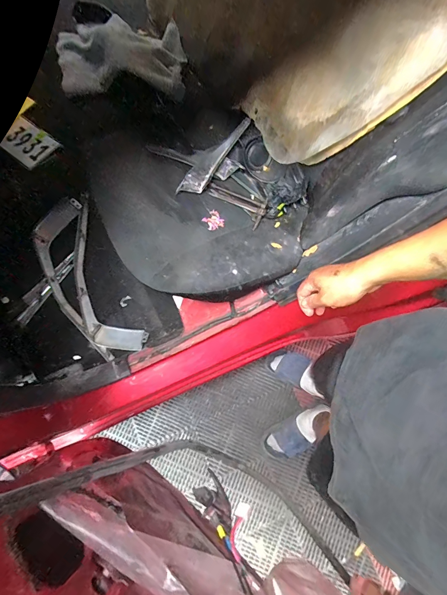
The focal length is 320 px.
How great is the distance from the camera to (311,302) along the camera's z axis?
55.0 centimetres

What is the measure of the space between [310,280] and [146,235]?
384mm

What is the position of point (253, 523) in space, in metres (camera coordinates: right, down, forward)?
(0.107, 0.802, 1.138)

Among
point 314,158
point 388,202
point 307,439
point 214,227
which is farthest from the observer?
point 307,439

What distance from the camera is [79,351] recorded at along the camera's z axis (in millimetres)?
1005

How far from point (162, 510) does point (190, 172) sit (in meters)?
0.730

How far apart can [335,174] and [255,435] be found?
0.939 meters

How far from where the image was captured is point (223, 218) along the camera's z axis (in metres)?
0.763

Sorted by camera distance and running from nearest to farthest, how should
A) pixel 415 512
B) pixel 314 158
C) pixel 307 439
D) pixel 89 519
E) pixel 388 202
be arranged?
pixel 415 512 → pixel 89 519 → pixel 388 202 → pixel 314 158 → pixel 307 439

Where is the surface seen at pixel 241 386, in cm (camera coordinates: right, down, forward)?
(6.8, 34.3, 123.3)

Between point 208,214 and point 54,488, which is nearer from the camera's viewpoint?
point 54,488

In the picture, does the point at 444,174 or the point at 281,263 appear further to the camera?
the point at 281,263

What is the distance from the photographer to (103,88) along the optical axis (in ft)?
2.592

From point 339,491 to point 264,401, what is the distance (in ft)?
2.489

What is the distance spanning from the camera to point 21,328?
0.946 meters

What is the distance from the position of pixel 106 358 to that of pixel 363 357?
76.0 cm

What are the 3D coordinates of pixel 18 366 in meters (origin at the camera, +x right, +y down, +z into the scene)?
(-0.564, 0.191, 0.880)

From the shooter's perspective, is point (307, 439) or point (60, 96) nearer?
point (60, 96)

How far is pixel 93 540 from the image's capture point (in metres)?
0.398

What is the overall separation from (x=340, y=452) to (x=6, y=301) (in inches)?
38.19

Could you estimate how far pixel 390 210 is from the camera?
1.791ft

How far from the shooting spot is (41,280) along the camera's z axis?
40.66 inches

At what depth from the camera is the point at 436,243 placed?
0.385m
